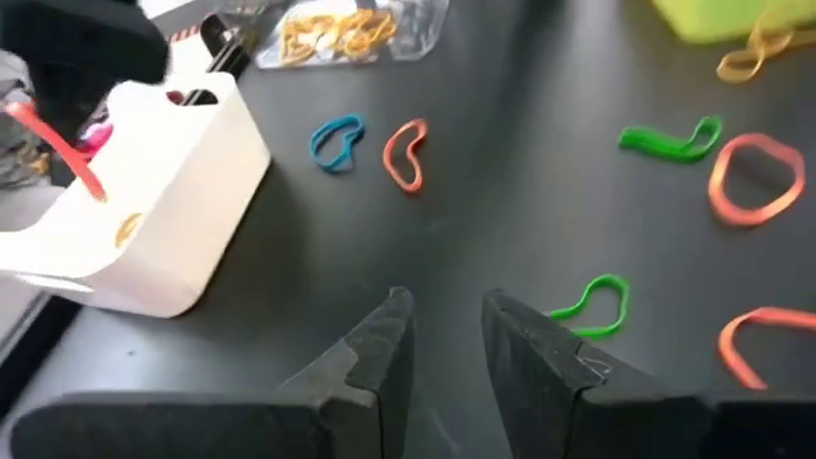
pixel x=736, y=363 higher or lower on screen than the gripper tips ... lower
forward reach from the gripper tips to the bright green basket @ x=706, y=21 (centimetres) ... 29
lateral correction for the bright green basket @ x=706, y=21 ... right
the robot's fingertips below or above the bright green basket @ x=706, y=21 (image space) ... below
